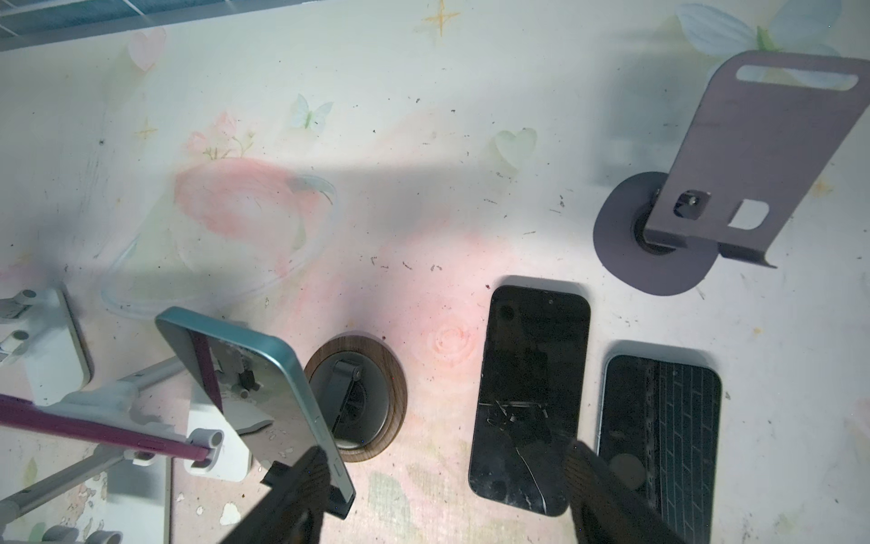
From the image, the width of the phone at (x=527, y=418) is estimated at 7.2 cm.
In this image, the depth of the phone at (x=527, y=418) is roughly 22.5 cm.
